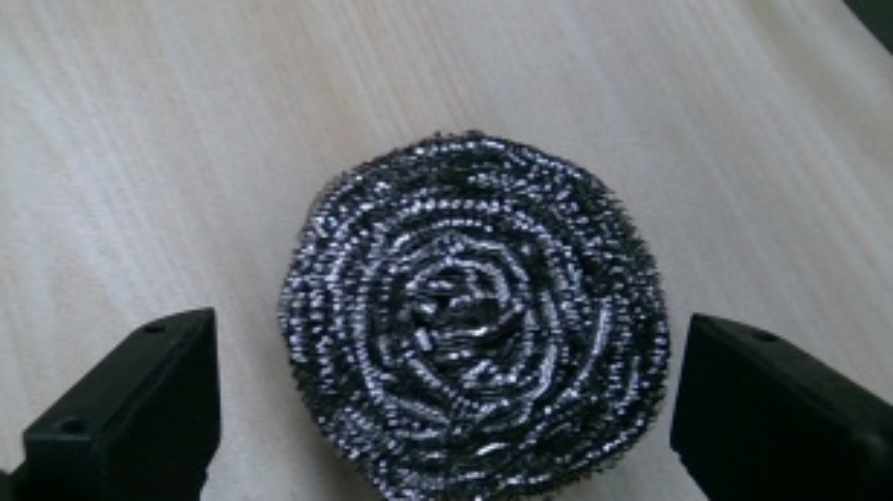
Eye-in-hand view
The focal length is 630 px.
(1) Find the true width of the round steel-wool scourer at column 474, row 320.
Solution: 5.5 centimeters.
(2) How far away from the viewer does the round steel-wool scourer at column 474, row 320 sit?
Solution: 9.0 centimeters.
